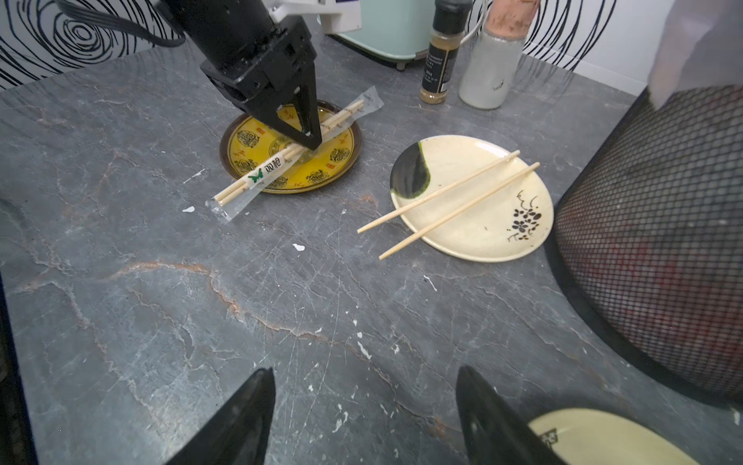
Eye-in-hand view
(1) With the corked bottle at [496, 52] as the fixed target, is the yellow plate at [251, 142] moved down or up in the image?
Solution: Up.
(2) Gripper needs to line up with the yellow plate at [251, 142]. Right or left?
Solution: Left.
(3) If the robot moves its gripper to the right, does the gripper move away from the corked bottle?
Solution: No.
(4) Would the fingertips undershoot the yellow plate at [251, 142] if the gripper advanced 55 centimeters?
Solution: No.
